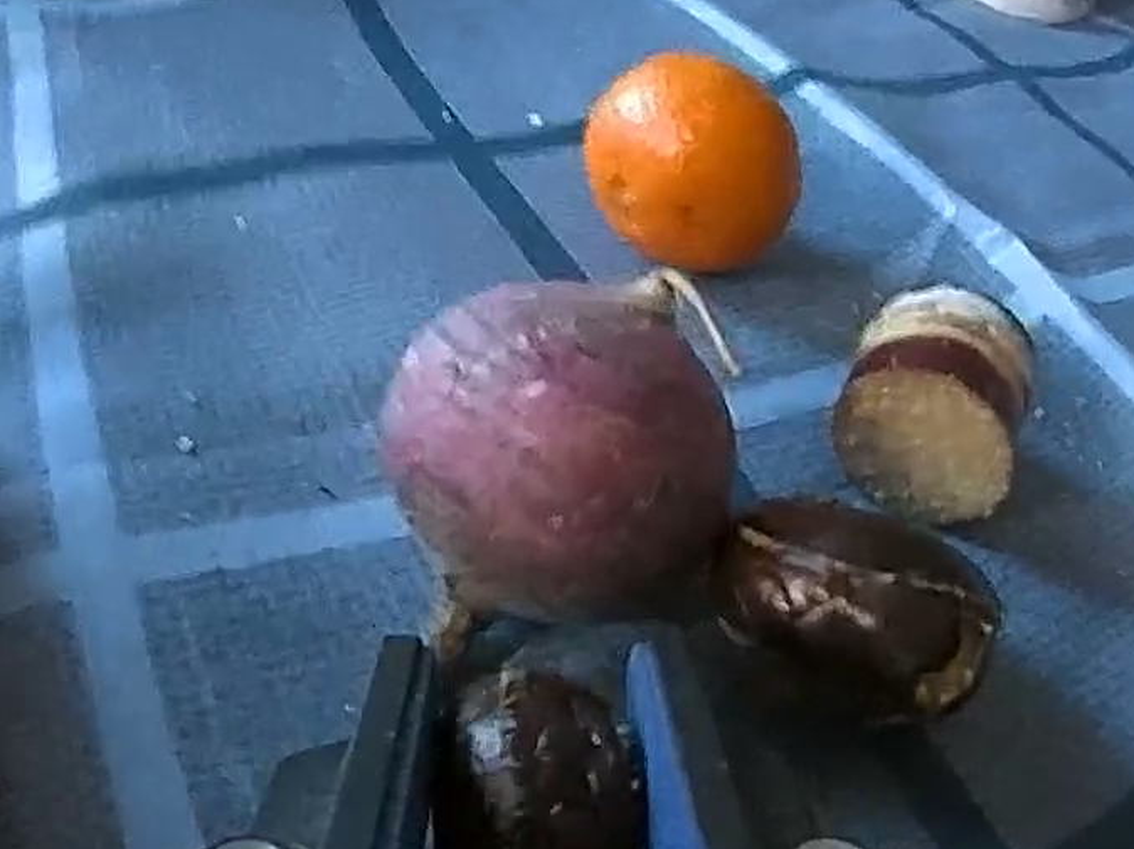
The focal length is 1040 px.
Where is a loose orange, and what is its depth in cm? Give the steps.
Location: (692, 185)
Opposite edges: (612, 81), (774, 243)
Size in the image = sqrt((774 - 612)^2 + (243 - 81)^2) = 229 px
Actual size ≈ 4.7 cm
Depth = focal length * actual size / size in the image = 1040 * 4.7 / 229 = 21.3 cm
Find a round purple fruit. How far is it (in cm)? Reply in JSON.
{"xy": [557, 474], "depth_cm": 12.8}
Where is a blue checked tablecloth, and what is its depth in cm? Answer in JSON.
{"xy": [209, 51], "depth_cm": 27.1}
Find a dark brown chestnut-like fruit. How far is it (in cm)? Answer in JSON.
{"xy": [537, 824], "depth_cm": 10.1}
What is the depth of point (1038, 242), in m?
0.243
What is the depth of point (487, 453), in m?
0.130
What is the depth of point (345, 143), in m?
0.249
